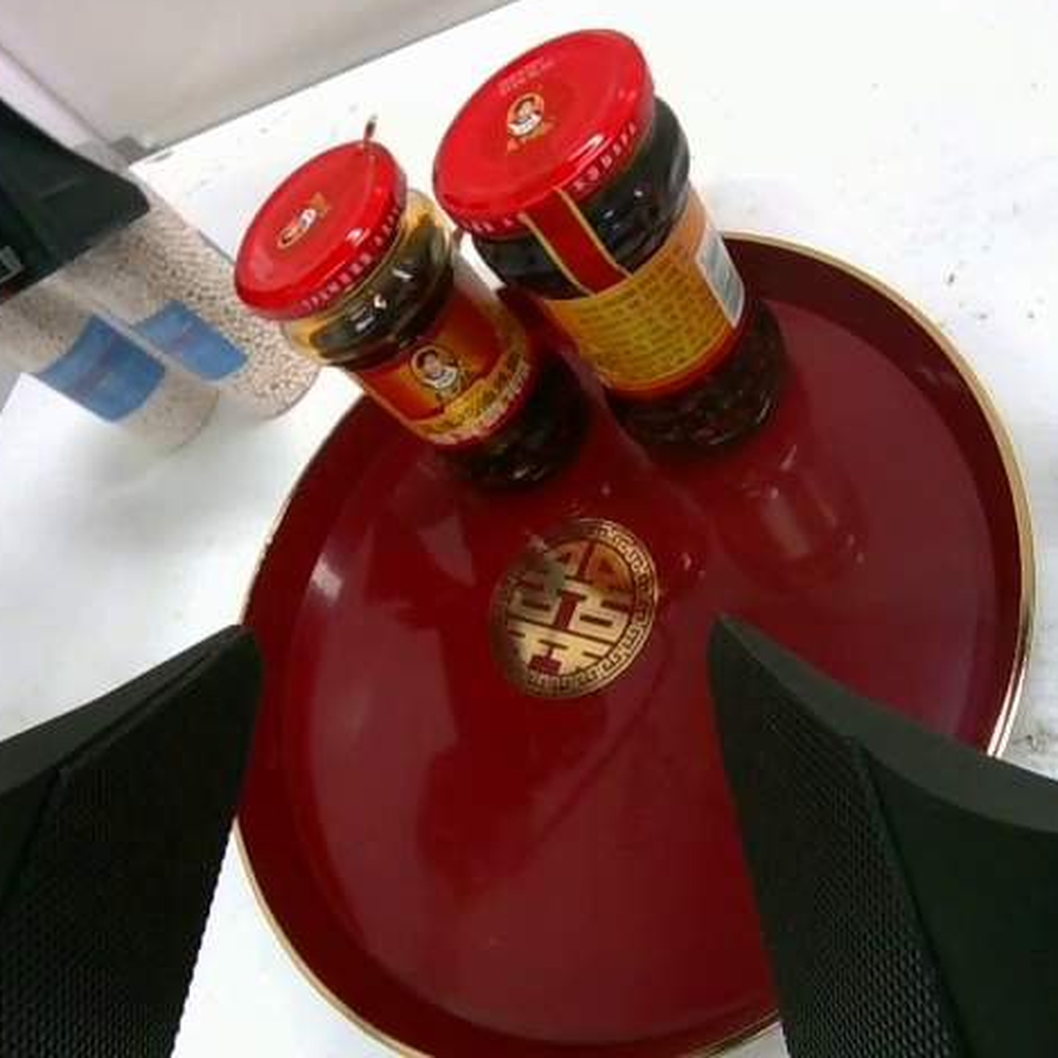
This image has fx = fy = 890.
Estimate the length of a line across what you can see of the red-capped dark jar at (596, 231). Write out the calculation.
Real span ≈ 13.7 cm
Opposite edges: (507, 66), (711, 445)
Span in pixels = √((711 − 507)² + (445 − 66)²) = 430 px
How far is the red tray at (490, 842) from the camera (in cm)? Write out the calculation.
Real span ≈ 28.3 cm
Opposite edges: (246, 853), (1026, 515)
Span in pixels = √((1026 − 246)² + (853 − 515)²) = 850 px
Distance from the camera = focal length × real span ÷ span in pixels = 890 × 28.3 ÷ 850 = 29.6 cm
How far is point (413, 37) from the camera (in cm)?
63.6
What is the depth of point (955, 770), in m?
0.082
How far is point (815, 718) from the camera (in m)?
0.097
